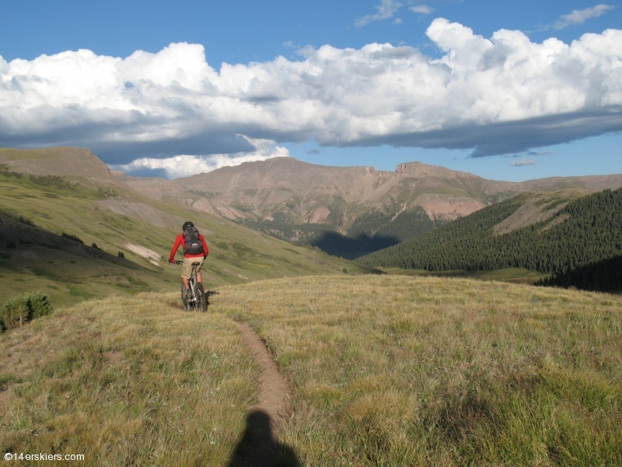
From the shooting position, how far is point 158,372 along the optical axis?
8852mm

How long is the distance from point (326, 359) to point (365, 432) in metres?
3.79

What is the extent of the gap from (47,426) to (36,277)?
54609 millimetres

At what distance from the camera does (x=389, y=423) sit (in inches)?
241

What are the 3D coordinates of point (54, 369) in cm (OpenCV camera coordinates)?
(-567, 299, 927)

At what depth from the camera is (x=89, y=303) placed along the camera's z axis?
67.9 ft

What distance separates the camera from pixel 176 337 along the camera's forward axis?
12102 millimetres

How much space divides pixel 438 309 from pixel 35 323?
16.0 m

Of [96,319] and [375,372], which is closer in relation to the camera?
[375,372]

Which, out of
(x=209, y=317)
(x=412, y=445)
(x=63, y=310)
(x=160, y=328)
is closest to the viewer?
(x=412, y=445)

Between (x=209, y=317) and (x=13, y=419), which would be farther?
(x=209, y=317)

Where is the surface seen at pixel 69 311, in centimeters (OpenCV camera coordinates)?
(-1085, 351, 1888)

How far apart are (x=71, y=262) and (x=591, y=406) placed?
73.4 meters

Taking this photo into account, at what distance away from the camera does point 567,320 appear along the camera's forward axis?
42.7 feet

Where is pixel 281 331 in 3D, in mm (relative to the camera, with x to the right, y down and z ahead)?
(-888, 2996, 12797)

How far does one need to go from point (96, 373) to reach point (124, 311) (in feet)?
30.7

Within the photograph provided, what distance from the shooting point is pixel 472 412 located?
6.09 m

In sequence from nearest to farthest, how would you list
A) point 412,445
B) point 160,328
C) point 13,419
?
point 412,445
point 13,419
point 160,328

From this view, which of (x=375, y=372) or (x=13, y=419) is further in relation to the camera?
(x=375, y=372)

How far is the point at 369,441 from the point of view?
5773 mm

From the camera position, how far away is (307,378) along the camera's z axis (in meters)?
8.48

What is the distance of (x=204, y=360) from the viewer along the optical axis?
985 cm

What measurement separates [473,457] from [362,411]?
1.83 meters
